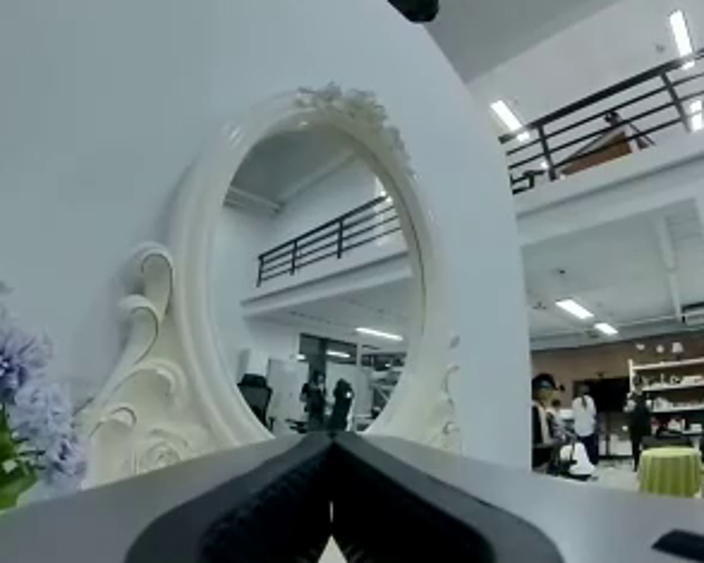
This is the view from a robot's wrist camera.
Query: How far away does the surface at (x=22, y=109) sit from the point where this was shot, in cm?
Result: 30.5
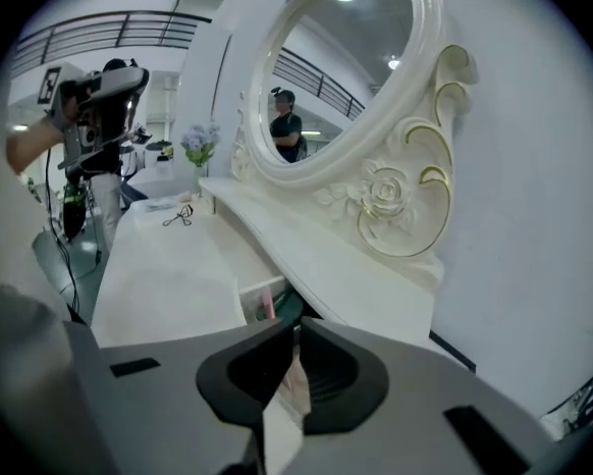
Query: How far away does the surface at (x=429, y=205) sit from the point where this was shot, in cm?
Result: 15.1
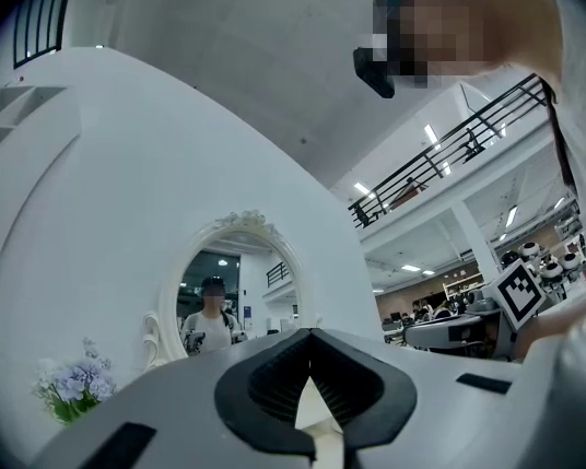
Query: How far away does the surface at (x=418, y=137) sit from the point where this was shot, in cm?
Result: 341.2
